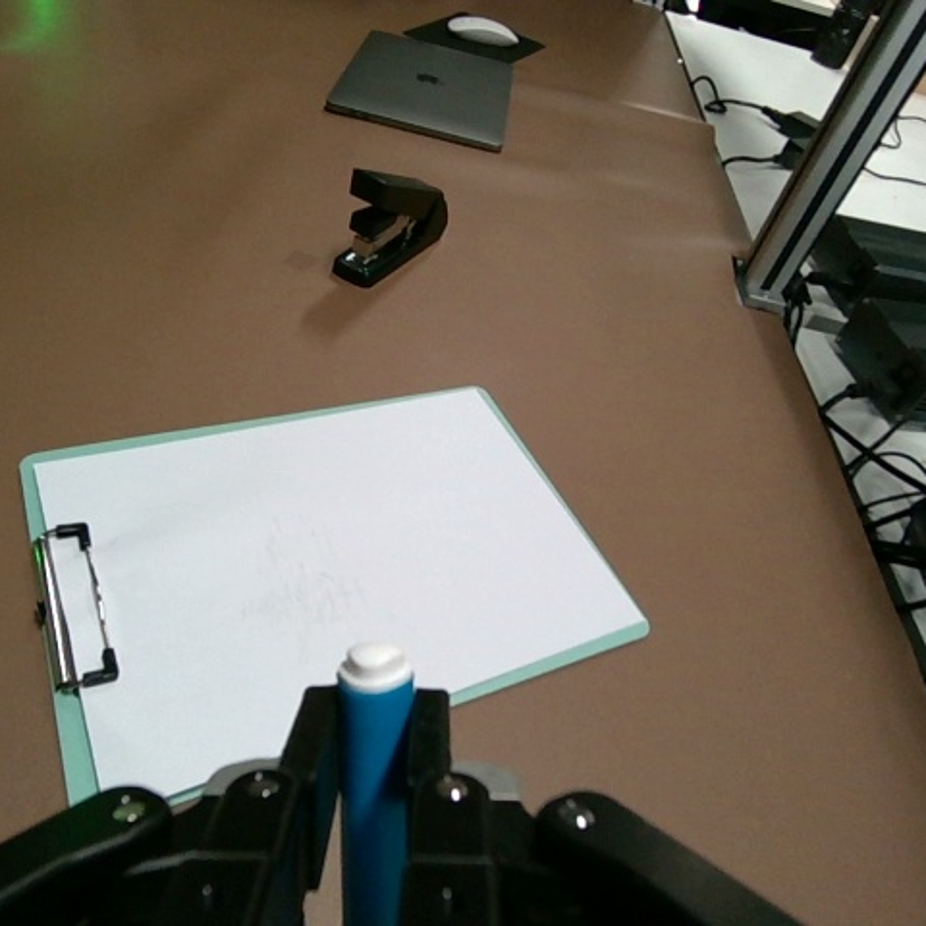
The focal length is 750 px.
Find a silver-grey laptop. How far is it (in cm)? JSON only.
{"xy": [409, 85], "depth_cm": 94.1}
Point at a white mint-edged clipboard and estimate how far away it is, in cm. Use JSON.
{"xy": [267, 544], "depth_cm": 41.8}
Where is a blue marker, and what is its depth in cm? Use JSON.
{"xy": [375, 674], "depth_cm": 14.6}
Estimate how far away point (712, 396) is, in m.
0.617
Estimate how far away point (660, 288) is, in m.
0.726
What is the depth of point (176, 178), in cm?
68.4
